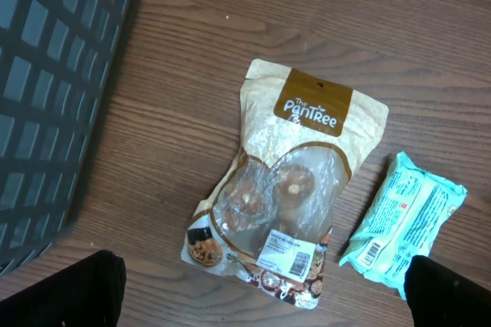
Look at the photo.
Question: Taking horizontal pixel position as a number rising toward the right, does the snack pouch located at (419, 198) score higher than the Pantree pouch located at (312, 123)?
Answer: Yes

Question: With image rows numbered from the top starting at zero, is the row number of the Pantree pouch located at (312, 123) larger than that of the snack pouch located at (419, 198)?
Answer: No

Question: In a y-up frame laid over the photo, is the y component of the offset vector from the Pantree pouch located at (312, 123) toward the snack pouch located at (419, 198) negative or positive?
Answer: Negative

